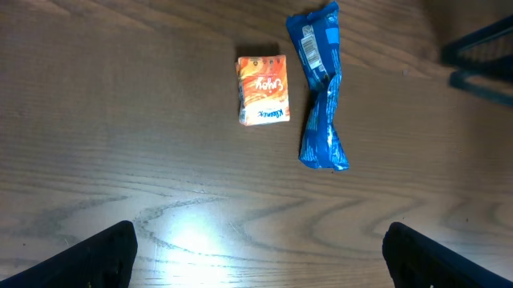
Q: Tell me the sideways offset of the barcode located at (310, 49) relative to the end effector. Answer in millimetres.
A: Right: 59mm
Q: What distance is the barcode located at (310, 49) from the camera at? Answer in millimetres.
A: Around 292mm
Q: Which one, up or down in the camera frame, makes the tool point straight at the barcode located at (310, 49)?
A: Up
